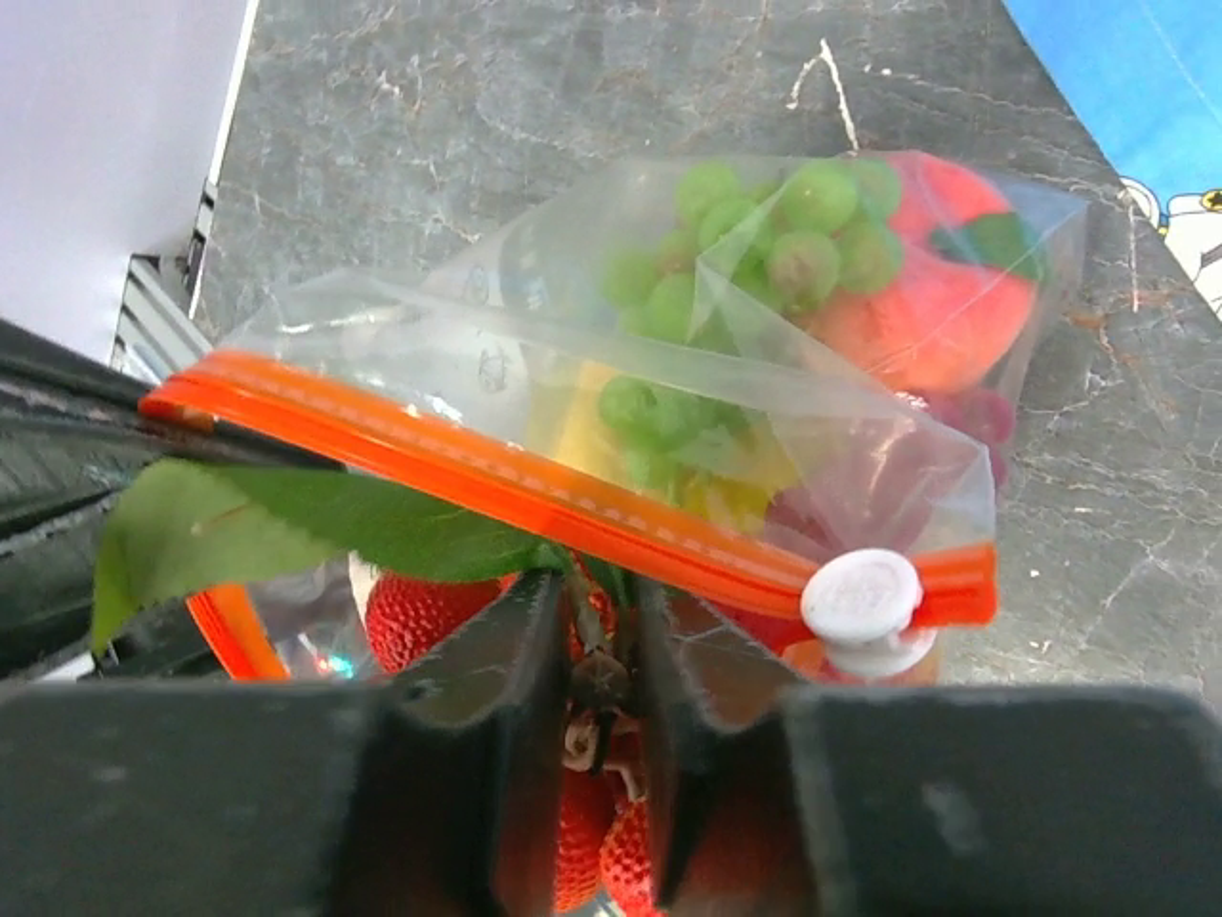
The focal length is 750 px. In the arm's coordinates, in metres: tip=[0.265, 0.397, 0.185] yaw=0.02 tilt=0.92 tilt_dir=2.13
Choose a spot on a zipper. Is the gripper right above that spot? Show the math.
Zipper: pixel (367, 430)
Going straight down, the gripper lands at: (847, 454)
Error right in the image: about -0.004 m
Error up in the image: about 0.027 m
Image right, in the arm's axes = (cos(yaw), sin(yaw)) = (cos(0.02), sin(0.02)) = (1.000, 0.020)
Image up, in the arm's axes = (-sin(yaw), cos(yaw)) = (-0.020, 1.000)
Move = error right * image right + error up * image up = -0.004 * (1.000, 0.020) + 0.027 * (-0.020, 1.000) = (-0.005, 0.027) m
Target = tip + move = (0.265, 0.397) + (-0.005, 0.027) = (0.260, 0.424) m
Distance to move = sqrt((-0.005)^2 + 0.027^2) = 0.027 m
Lined up (within 0.02 m)? 0.027 >= 0.02, so no
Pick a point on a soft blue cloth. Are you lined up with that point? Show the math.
Soft blue cloth: pixel (1135, 65)
Going straight down, the gripper lands at: (847, 454)
Error right in the image: about 0.083 m
Error up in the image: about 0.124 m
Image right, in the arm's axes = (cos(yaw), sin(yaw)) = (cos(0.02), sin(0.02)) = (1.000, 0.020)
Image up, in the arm's axes = (-sin(yaw), cos(yaw)) = (-0.020, 1.000)
Move = error right * image right + error up * image up = 0.083 * (1.000, 0.020) + 0.124 * (-0.020, 1.000) = (0.081, 0.126) m
Target = tip + move = (0.265, 0.397) + (0.081, 0.126) = (0.346, 0.523) m
Distance to move = sqrt(0.081^2 + 0.126^2) = 0.150 m
Lined up (within 0.02 m)? 0.150 >= 0.02, so no
